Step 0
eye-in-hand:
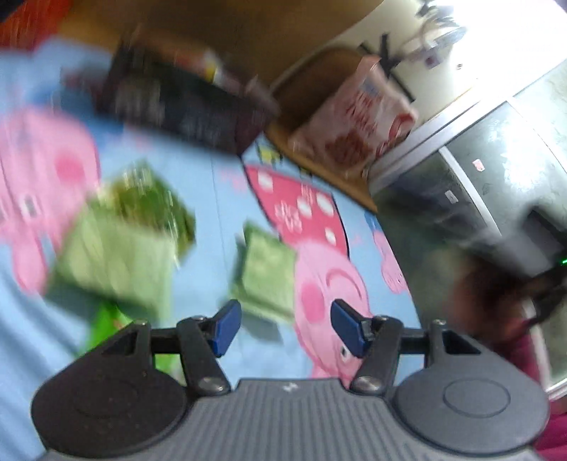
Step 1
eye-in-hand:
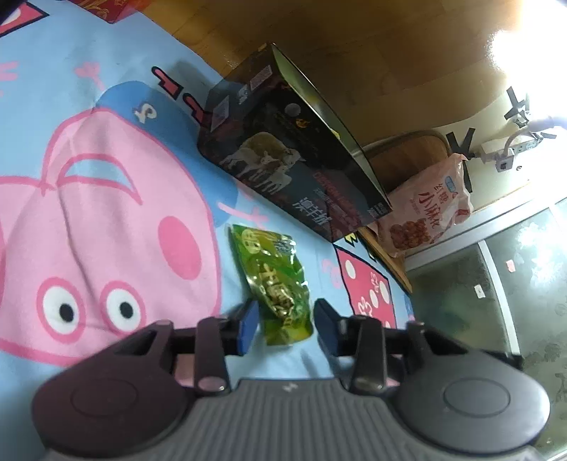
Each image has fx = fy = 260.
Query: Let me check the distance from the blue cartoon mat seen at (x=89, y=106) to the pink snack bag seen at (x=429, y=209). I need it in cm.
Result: 49.7
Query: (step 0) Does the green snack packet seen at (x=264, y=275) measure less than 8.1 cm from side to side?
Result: Yes.
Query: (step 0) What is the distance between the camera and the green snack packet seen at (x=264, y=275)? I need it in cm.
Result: 22.4
